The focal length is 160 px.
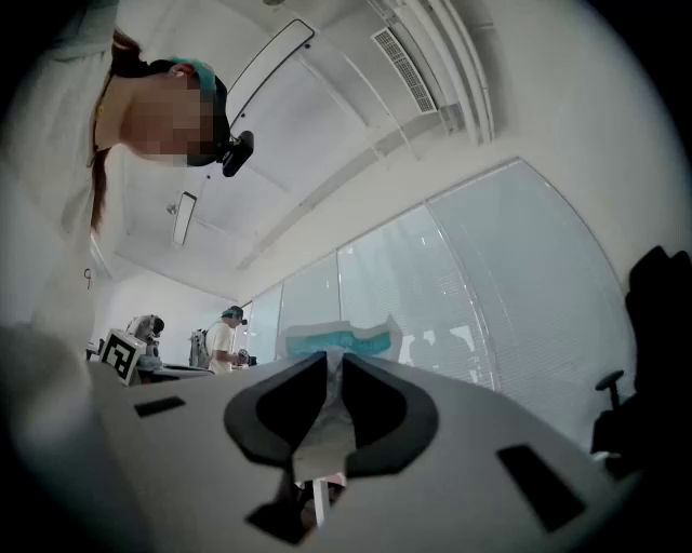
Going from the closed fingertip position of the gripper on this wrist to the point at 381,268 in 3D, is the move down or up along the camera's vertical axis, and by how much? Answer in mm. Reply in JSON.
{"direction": "up", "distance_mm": 121}

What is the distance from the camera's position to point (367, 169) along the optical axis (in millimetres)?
2220

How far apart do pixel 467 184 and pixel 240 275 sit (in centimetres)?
480.5

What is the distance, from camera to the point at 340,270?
1826mm

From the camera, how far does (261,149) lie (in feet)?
5.759

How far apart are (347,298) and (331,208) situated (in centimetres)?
150.1

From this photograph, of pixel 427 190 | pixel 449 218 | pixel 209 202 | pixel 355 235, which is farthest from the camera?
pixel 209 202

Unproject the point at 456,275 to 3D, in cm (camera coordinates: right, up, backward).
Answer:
(85.5, -0.3, -104.6)

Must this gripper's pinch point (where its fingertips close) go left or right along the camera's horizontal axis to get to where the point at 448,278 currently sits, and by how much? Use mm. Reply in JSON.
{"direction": "right", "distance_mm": 809}

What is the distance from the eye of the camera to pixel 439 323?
39.94 inches

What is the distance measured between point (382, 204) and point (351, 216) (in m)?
0.429

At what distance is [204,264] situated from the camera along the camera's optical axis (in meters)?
3.235

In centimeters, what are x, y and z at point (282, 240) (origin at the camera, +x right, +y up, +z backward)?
(-114.8, 70.6, -311.0)

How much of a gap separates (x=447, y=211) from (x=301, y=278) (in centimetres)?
190.8

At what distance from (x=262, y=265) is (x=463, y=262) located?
3.508 m

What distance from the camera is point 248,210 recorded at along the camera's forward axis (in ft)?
8.272

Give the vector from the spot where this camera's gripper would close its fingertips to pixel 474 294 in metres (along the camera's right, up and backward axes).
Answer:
(0.923, -0.075, -0.822)

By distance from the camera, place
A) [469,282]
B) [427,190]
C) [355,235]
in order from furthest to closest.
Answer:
[355,235], [427,190], [469,282]

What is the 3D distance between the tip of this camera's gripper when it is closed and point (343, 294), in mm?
1568

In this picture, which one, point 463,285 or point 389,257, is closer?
point 463,285

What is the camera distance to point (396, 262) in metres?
1.412

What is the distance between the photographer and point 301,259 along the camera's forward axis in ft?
7.924

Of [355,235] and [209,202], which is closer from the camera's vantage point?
[355,235]

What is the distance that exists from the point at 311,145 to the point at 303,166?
0.345 meters

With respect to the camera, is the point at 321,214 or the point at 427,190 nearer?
the point at 427,190

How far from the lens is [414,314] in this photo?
1153 millimetres

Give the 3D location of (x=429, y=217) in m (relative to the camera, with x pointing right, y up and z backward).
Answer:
(0.822, 0.534, -1.340)
